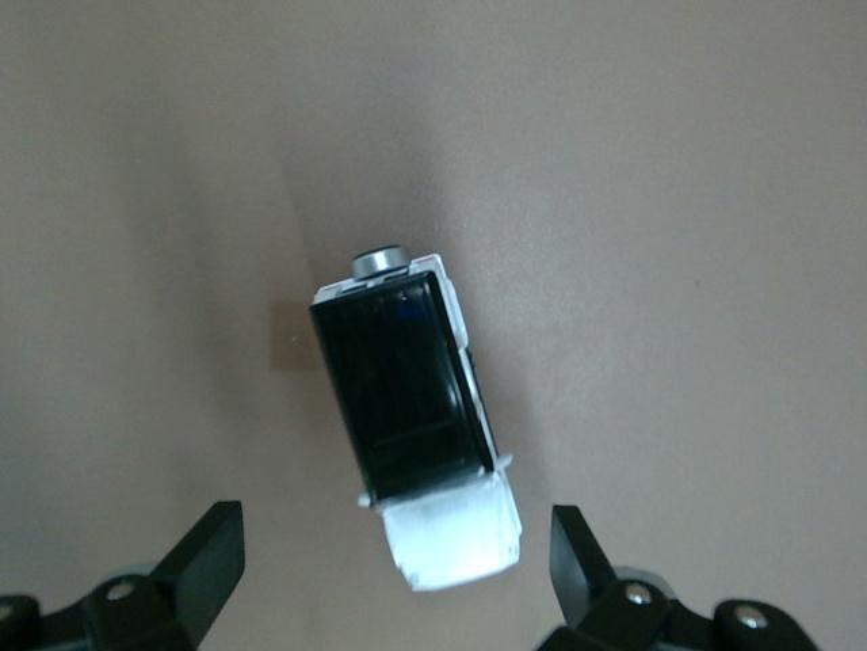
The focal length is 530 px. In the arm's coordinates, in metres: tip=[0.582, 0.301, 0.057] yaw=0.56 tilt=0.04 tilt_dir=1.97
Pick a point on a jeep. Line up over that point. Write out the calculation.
Jeep: at (416, 431)
Where the gripper would land: (403, 505)
Error right in the picture ≈ 0.004 m
Error up in the picture ≈ 0.026 m
Picture right, in the arm's axes = (cos(yaw), sin(yaw)) = (cos(0.56), sin(0.56)) = (0.847, 0.531)
Picture up, in the arm's axes = (-sin(yaw), cos(yaw)) = (-0.531, 0.847)
Move = error right × picture right + error up × picture up = 0.004 × (0.847, 0.531) + 0.026 × (-0.531, 0.847) = (-0.010, 0.024) m
Target = tip + move = (0.582, 0.301) + (-0.010, 0.024) = (0.572, 0.325) m
Distance to move = √((-0.010)² + 0.024²) = 0.026 m
Already lined up (within 0.02 m)? 0.026 ≥ 0.02, so no
